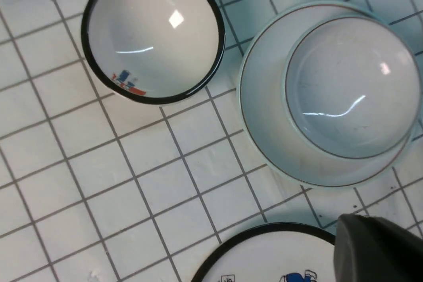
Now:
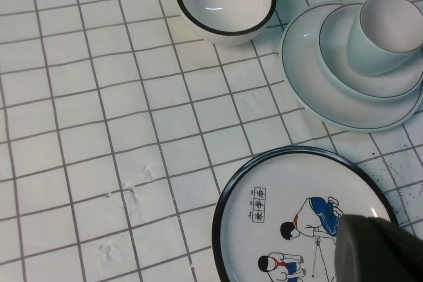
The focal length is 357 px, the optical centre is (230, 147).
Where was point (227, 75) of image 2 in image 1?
[175, 131]
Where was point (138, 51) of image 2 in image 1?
[55, 117]
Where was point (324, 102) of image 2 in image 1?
[297, 154]
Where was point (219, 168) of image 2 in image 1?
[179, 257]
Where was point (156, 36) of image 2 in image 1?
[74, 90]
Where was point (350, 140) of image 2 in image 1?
[328, 194]
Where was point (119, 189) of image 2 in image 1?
out of view
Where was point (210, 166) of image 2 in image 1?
[168, 256]
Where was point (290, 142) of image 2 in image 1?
[258, 208]
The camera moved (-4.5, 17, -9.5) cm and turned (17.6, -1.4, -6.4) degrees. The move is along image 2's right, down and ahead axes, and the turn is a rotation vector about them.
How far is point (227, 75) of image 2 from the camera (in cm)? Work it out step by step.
In image 1: (175, 131)
Lens distortion: small
Without the rotation = (175, 131) rotated by (-17.6, 1.4, 6.4) degrees = (178, 237)
Disparity in y = 237 - 75 = 162 px
Pixels from centre = 237 - 147 = 90 px
Depth = (focal length · move down - pixels from centre · move ahead) / disparity = (357 · 17 - 90 · (-9.5)) / 162 = (6069 - (-855)) / 162 = 6924 / 162 = 42.7 cm
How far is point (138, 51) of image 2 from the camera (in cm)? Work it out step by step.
In image 1: (55, 117)
Lens distortion: small
Without the rotation = (55, 117) rotated by (-17.6, 1.4, 6.4) degrees = (62, 208)
Disparity in y = 208 - 51 = 157 px
Pixels from centre = 208 - 147 = 61 px
Depth = (focal length · move down - pixels from centre · move ahead) / disparity = (357 · 17 - 61 · (-9.5)) / 157 = (6069 - (-579.5)) / 157 = 6648.5 / 157 = 42.3 cm
